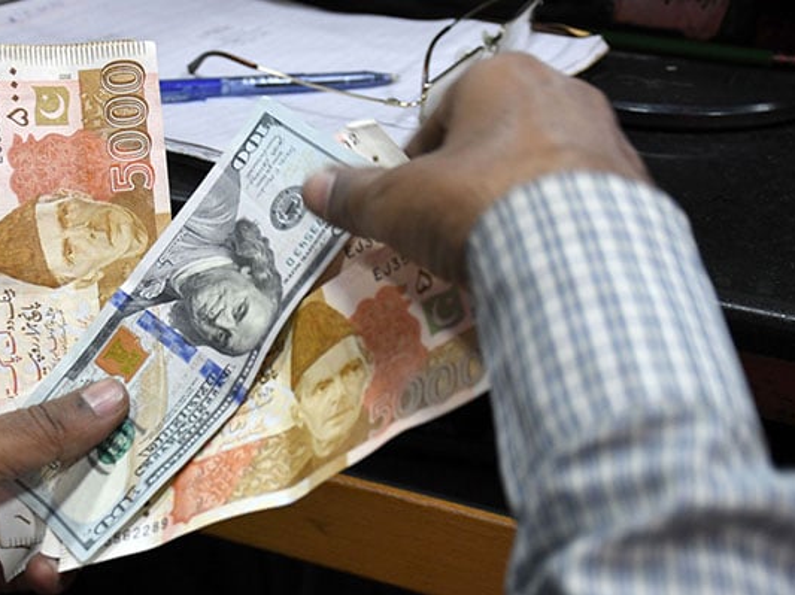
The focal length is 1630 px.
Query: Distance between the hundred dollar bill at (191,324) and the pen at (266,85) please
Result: 13.4 centimeters
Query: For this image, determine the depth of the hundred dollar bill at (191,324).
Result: 54.8 centimeters
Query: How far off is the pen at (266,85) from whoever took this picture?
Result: 64.2 centimeters
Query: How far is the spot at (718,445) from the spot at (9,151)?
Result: 27.1 centimeters
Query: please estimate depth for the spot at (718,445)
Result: 39.6 centimeters
